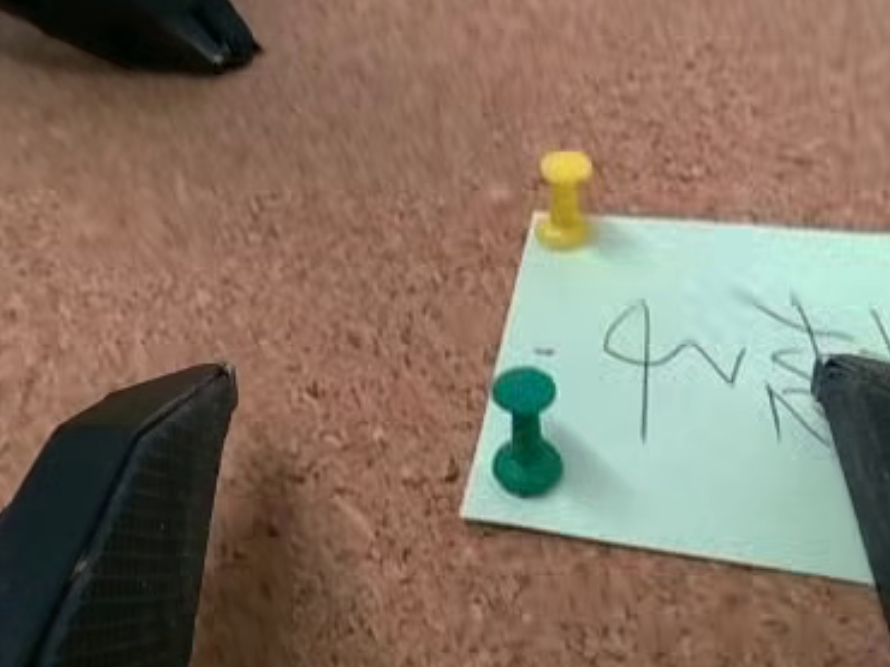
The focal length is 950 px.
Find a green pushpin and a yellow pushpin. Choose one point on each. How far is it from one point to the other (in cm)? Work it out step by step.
Green pushpin: at (527, 463), depth ≈ 10.7 cm
Yellow pushpin: at (566, 172), depth ≈ 12.6 cm
Difference in the image plane ≈ 3.6 cm
Depth difference = 12.6 - 10.7 = 1.9 cm
Straight-line distance = √(difference in the image plane² + depth difference²) = √(3.6² + 1.9²) = 4.1 cm
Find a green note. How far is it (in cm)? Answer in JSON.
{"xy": [677, 335], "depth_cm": 12.0}
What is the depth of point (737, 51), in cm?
16.0
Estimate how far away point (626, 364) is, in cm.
11.8
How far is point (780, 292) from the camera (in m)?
0.123
